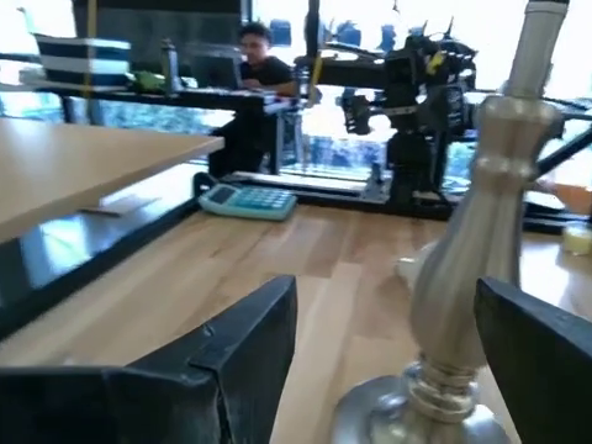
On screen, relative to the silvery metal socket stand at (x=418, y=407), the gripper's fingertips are higher.
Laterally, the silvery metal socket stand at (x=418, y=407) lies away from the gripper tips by 0.04 metres right.
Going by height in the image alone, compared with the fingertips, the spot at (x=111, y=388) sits lower.
